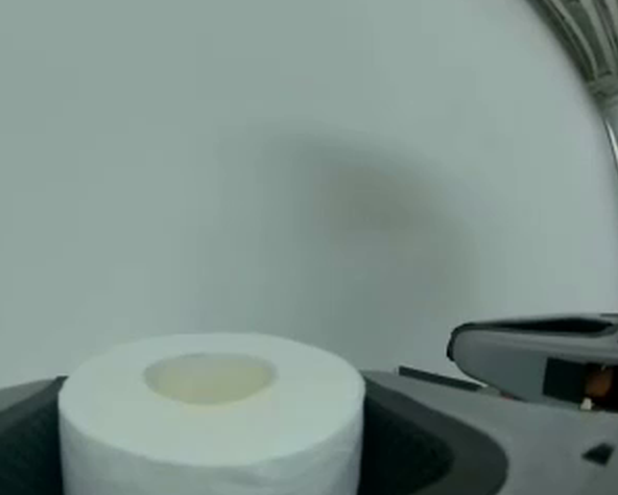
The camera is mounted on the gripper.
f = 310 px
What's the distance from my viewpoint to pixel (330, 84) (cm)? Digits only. 31.8
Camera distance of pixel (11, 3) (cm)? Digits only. 13.2
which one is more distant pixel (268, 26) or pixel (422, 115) pixel (422, 115)
